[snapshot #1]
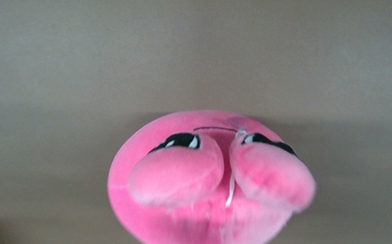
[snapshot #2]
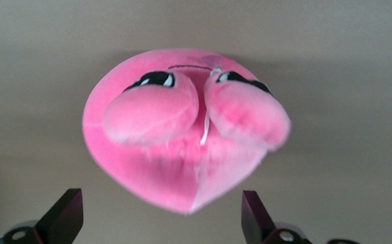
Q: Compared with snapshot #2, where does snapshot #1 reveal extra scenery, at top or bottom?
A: top
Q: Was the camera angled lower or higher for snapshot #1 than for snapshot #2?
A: higher
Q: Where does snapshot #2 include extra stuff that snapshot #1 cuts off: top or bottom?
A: bottom
